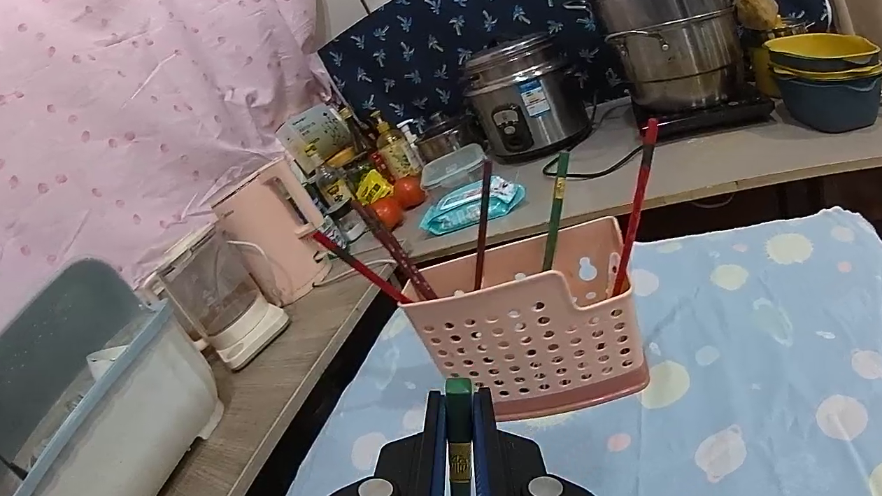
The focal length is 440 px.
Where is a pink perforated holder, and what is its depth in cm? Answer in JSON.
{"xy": [548, 340], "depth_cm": 34.0}
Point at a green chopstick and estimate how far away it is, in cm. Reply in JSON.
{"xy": [564, 157], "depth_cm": 32.2}
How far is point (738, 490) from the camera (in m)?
0.239
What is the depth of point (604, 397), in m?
0.367
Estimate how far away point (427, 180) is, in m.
0.886
